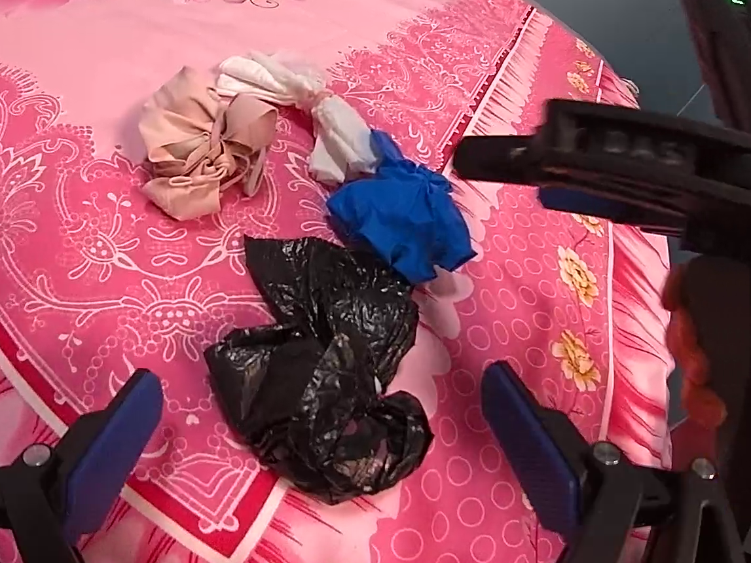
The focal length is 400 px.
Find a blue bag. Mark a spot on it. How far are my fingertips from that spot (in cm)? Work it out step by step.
Where the fingertips would meet: pixel (320, 362), depth ≈ 13.1 cm
Blue bag: pixel (399, 218), depth ≈ 19.7 cm
Ahead = object depth - fingertip depth = 19.7 - 13.1 = 6.6 cm
Right of the fingertips ≈ 3.9 cm
Down from the fingertips ≈ -5.4 cm
Total distance = sqrt(ahead^2 + right^2 + down^2) = sqrt(6.6^2 + 3.9^2 + (-5.4)^2) = 9.4 cm
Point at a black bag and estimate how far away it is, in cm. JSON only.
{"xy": [321, 370], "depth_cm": 12.9}
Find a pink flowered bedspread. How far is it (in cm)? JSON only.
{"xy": [59, 29], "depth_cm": 25.7}
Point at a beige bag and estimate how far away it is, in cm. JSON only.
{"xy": [203, 153], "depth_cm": 18.6}
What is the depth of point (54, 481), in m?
0.063
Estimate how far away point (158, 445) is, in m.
0.131
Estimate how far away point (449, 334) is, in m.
0.206
